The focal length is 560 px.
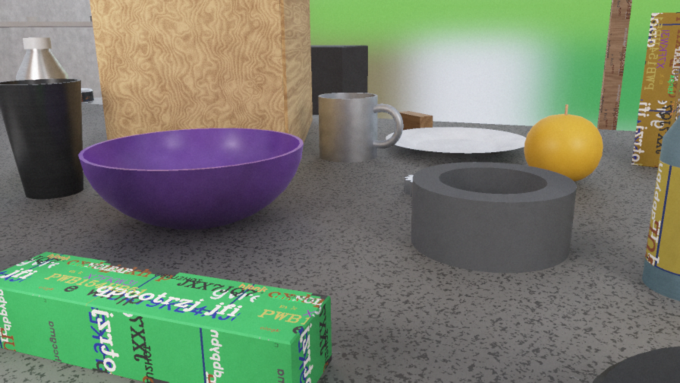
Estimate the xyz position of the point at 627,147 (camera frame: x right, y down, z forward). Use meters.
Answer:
(0.385, -0.060, 0.750)

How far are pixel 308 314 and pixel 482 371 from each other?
0.09 meters

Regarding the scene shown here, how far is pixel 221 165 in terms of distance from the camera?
1.815ft

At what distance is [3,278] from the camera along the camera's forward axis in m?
0.28

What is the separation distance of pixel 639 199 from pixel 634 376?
14.63 inches

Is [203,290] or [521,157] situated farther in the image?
[521,157]

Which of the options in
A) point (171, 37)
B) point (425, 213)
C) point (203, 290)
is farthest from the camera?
point (171, 37)

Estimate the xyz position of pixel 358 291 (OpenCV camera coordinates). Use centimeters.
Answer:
(1.1, 6.1, 34.0)

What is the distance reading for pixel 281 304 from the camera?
0.821 feet

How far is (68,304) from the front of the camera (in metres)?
0.26

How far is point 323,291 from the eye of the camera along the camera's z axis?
0.34 meters

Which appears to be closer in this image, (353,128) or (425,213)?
(425,213)

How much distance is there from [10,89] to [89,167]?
0.16m

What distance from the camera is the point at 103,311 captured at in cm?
25.0

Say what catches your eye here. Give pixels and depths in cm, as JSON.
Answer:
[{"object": "box", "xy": [658, 89], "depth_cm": 61.6}, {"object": "plate", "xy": [459, 141], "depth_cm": 77.8}, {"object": "mug", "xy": [353, 127], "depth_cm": 66.8}]

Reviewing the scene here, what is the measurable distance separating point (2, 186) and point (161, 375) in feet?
1.47

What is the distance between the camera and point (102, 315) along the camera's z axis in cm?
25.1

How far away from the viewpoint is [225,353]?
232mm
